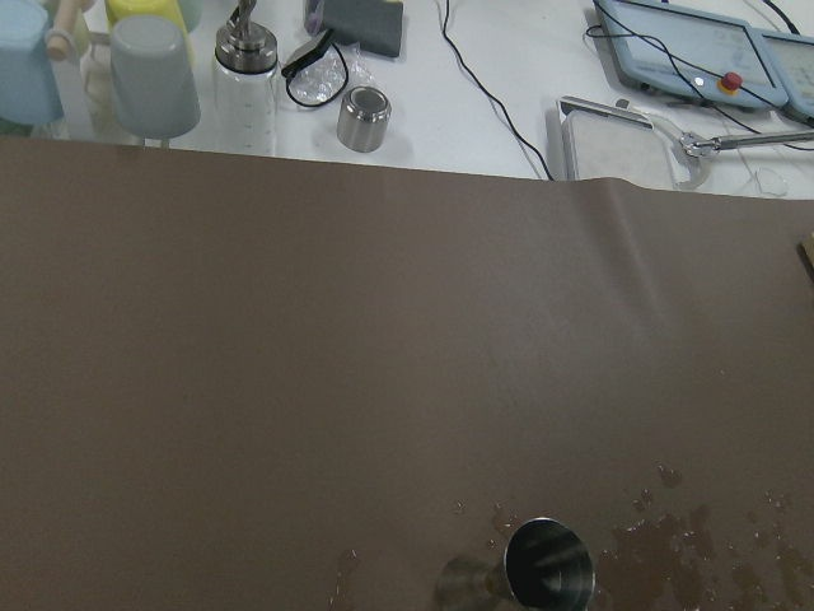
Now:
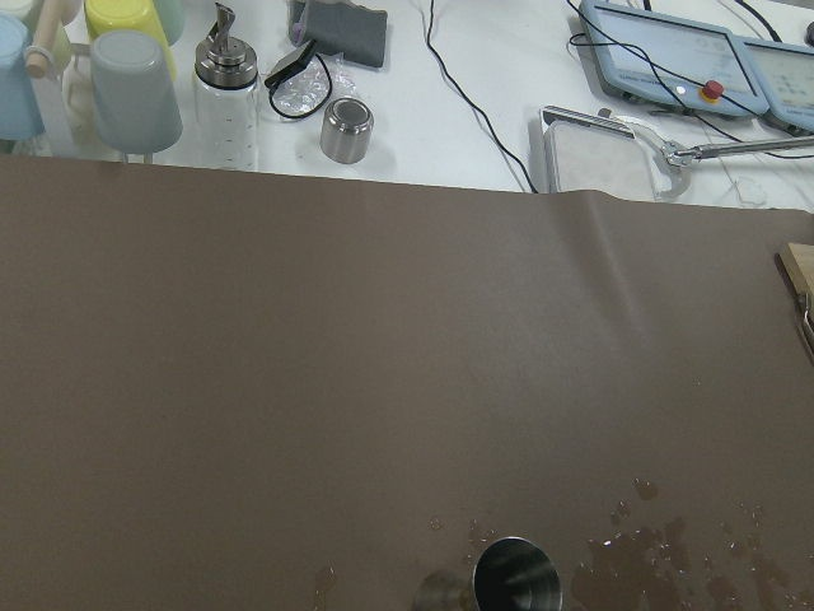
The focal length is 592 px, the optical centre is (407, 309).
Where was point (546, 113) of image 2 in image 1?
[563, 104]
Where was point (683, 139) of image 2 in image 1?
[702, 130]
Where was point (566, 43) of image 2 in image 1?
[583, 35]
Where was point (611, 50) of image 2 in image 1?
[628, 41]
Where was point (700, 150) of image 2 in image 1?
[719, 141]
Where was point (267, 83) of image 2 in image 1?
[284, 72]
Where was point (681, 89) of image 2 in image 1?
[699, 81]
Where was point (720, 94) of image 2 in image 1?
[739, 86]
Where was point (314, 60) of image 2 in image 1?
[331, 50]
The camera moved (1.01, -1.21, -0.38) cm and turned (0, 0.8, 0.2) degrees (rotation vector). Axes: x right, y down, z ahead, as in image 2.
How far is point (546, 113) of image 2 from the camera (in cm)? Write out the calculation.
Match in image 1: (563, 104)
Lens distortion: small
Without the rotation = (563, 104) rotated by (0, -0.8, -0.2) degrees = (553, 104)
Parallax in y = 104 - 113 = -9 px, too small to triangulate
Depth by eye ~ 80.3 cm
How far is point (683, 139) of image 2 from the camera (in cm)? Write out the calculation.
Match in image 1: (702, 130)
Lens distortion: small
Without the rotation = (702, 130) rotated by (0, -0.8, -0.2) degrees = (691, 130)
Parallax in y = 130 - 139 = -9 px, too small to triangulate
Depth by eye ~ 88.9 cm
